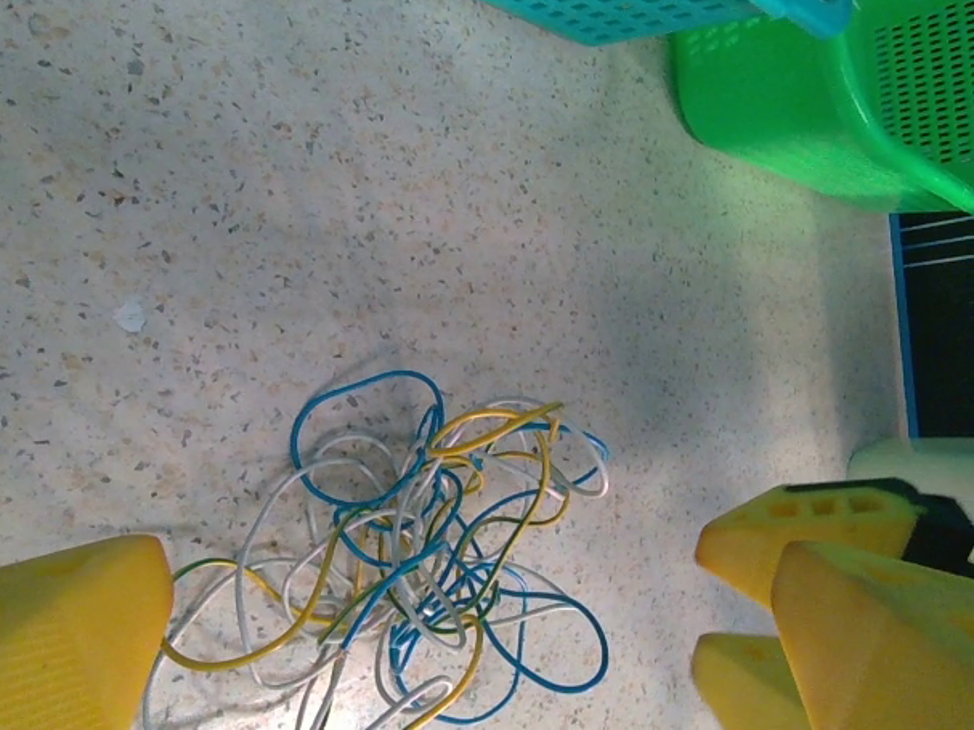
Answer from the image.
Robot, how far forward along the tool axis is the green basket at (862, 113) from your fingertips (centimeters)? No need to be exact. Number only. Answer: 22
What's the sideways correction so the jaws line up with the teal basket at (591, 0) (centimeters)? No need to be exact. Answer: 5 to the right
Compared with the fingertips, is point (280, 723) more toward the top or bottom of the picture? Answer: bottom
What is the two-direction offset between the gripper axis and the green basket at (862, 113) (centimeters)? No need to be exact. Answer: 17 to the right; 4 up
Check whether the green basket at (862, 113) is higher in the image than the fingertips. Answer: yes
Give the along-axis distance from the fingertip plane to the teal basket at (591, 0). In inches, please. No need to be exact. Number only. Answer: 8
